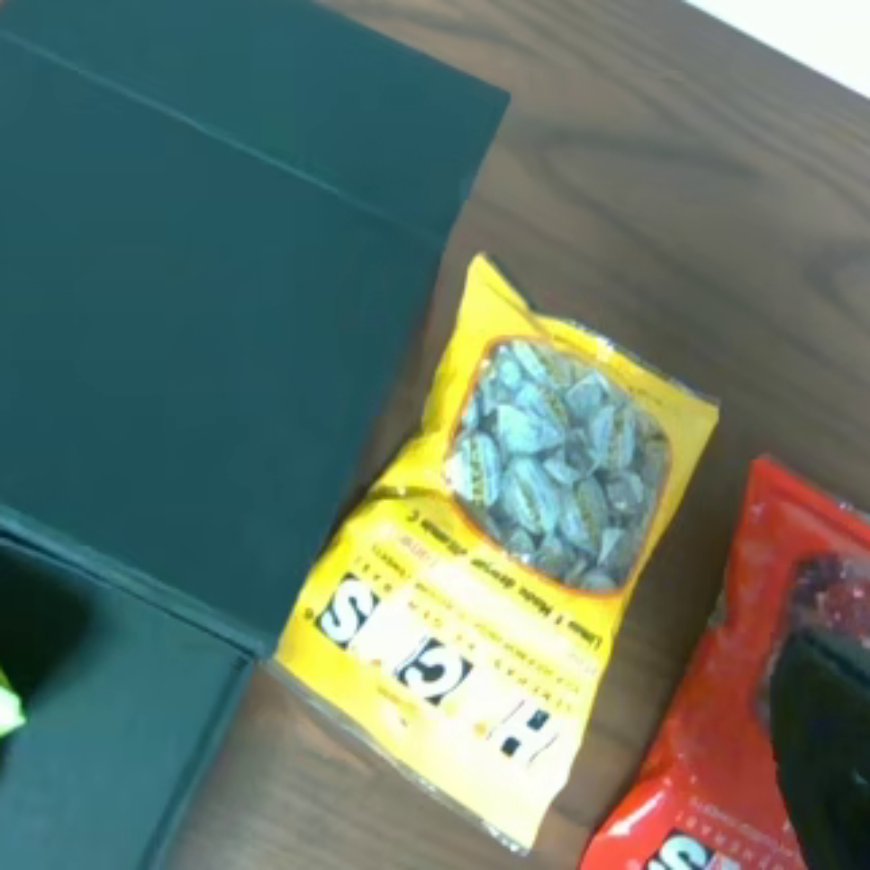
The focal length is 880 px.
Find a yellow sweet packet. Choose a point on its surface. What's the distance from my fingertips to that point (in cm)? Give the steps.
Where the fingertips would meet: pixel (327, 701), depth ≈ 9.5 cm
Yellow sweet packet: pixel (460, 609), depth ≈ 27.8 cm
Forward = object depth − fingertip depth = 27.8 − 9.5 = 18.3 cm
Right of the fingertips ≈ 4.2 cm
Down from the fingertips ≈ 3.8 cm
Total distance = √(forward² + right² + down²) = √(18.3² + 4.2² + 3.8²) = 19.2 cm
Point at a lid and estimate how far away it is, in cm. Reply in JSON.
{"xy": [58, 293], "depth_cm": 27.0}
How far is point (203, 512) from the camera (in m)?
0.237
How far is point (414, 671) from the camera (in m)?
0.284
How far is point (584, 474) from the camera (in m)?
0.298
